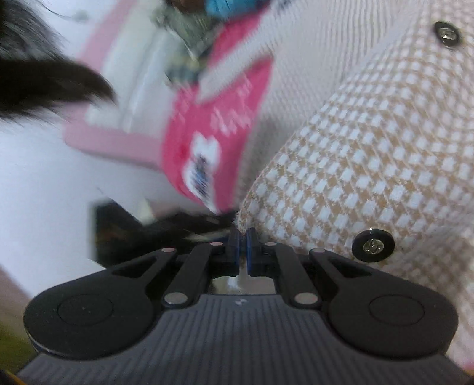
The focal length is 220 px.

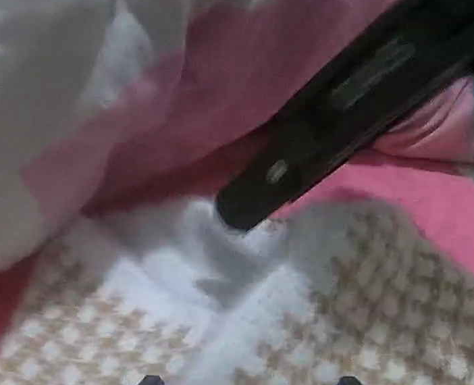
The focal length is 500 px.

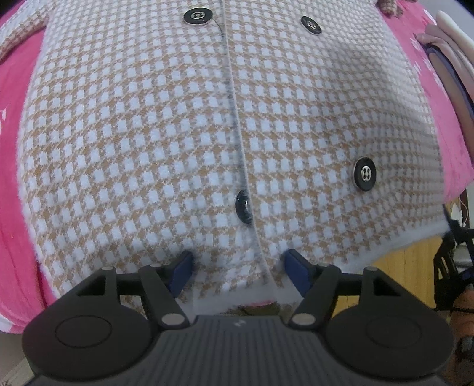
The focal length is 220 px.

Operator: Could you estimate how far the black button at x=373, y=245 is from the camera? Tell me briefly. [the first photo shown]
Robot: It's 0.107 m away.
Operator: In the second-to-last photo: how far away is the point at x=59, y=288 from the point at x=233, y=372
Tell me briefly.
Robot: Looks like 0.085 m.
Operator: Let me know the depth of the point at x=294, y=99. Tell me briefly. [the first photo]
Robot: Its depth is about 0.312 m.
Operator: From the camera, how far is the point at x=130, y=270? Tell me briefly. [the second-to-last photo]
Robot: Roughly 0.193 m from the viewpoint.
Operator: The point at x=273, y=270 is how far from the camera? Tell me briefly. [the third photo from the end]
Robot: Somewhere near 0.093 m.
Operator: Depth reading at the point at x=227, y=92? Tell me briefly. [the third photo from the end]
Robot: Roughly 0.499 m.
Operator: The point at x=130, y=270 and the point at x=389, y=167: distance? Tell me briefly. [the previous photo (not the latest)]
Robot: approx 0.171 m
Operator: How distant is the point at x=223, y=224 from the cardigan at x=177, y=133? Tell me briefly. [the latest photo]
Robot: approx 0.059 m
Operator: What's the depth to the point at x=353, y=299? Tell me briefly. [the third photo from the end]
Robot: Roughly 0.054 m.
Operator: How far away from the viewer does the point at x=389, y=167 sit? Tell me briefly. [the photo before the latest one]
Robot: Looks like 0.291 m.
